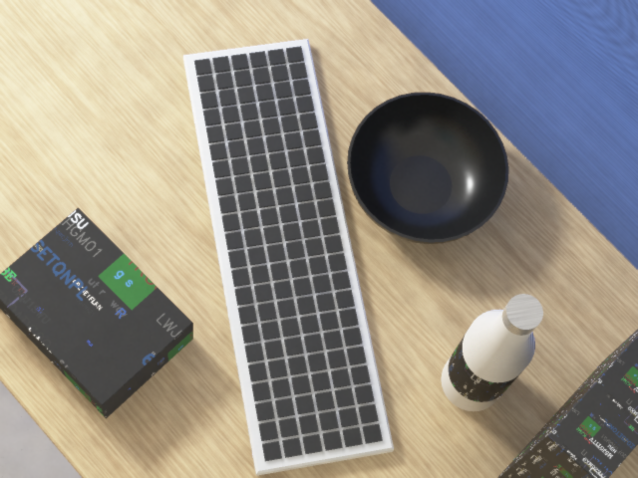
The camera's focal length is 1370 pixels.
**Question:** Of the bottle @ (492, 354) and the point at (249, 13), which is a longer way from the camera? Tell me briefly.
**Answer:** The point at (249, 13) is farther.

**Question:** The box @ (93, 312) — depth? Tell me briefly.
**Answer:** That's 1.25 m.

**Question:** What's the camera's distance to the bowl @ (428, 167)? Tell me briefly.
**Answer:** Its depth is about 1.38 m.

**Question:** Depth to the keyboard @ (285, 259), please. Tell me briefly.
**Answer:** The depth is 1.33 m.

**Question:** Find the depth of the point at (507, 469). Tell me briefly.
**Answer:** Depth: 1.22 m.

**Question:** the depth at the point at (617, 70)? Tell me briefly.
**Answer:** I'd estimate 1.44 m.

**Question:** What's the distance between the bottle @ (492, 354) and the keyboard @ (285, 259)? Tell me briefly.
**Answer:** Around 0.26 m, point to point.

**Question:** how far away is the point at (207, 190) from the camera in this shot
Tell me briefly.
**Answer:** 1.35 m or so.

